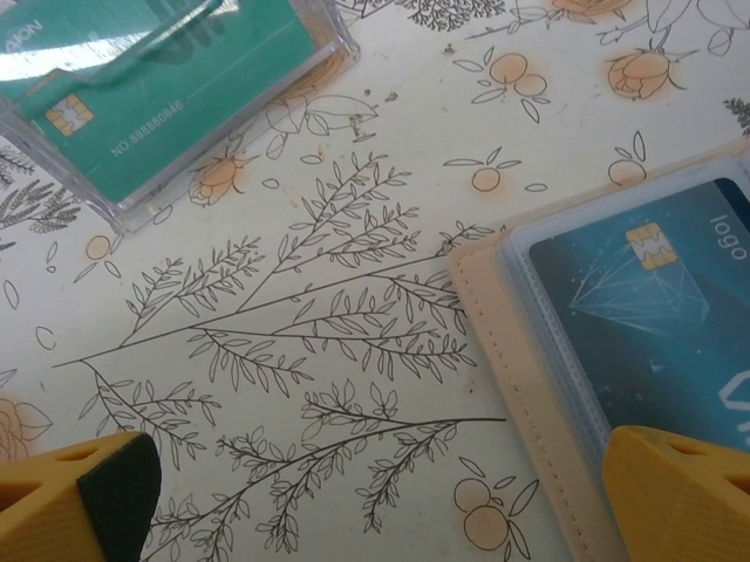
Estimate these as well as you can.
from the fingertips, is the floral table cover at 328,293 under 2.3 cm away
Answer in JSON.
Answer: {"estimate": false}
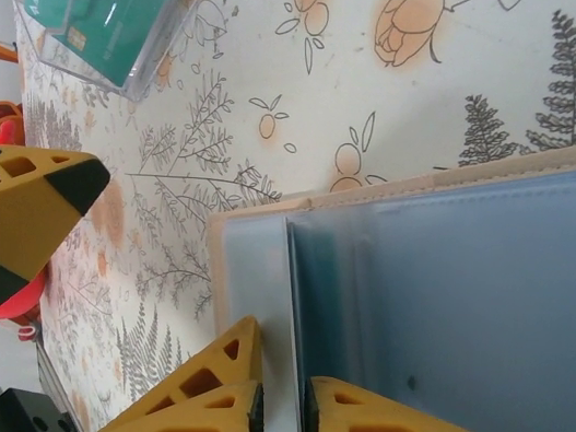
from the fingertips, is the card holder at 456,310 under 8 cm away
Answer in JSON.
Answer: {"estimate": true}
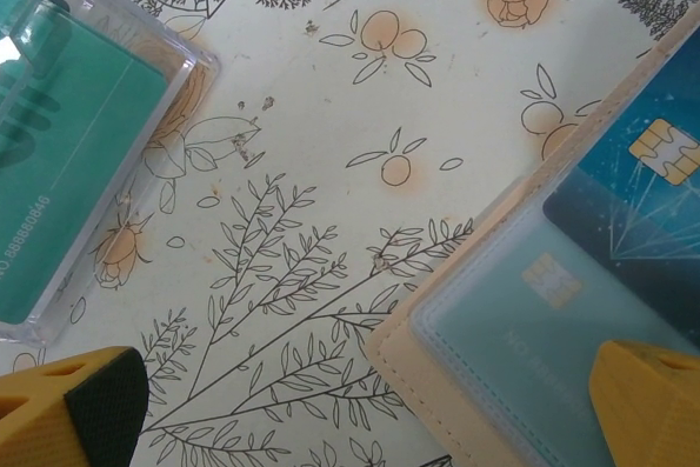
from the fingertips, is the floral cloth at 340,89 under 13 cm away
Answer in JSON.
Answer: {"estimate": true}
